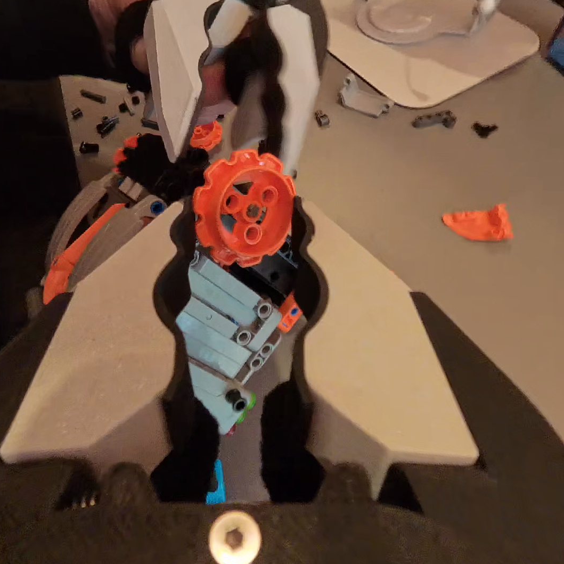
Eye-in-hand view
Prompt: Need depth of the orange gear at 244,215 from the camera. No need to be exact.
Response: Depth: 14 centimetres.

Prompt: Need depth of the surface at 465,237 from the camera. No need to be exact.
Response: Depth: 31 centimetres.

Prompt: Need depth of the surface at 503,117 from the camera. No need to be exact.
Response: Depth: 37 centimetres.

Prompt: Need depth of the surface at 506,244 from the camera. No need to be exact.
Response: Depth: 31 centimetres.

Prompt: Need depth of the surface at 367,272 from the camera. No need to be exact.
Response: Depth: 10 centimetres.

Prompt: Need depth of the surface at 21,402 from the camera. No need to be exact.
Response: Depth: 7 centimetres.

